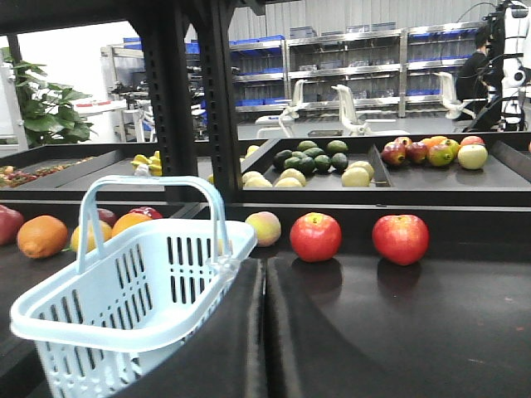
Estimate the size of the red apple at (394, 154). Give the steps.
Actual span ≈ 7.7 cm
Edge pixels: (381, 154), (405, 154)
Apparent span = 405 − 381 = 24 px
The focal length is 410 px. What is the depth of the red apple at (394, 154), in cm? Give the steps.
Depth = focal length × actual span ÷ apparent span = 410 × 7.7 ÷ 24 = 131.5 cm
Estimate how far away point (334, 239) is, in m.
0.763
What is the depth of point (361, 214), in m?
0.858
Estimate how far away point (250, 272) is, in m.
0.105
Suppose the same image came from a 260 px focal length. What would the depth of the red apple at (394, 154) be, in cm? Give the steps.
Depth = focal length × actual span ÷ apparent span = 260 × 7.7 ÷ 24 = 83.4 cm
